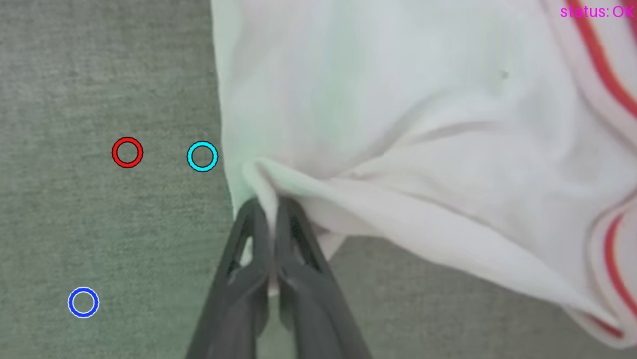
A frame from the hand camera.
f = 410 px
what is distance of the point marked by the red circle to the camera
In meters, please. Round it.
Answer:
0.10 m.
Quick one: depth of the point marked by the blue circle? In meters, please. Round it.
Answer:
0.11 m.
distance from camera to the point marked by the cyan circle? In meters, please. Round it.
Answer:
0.11 m.
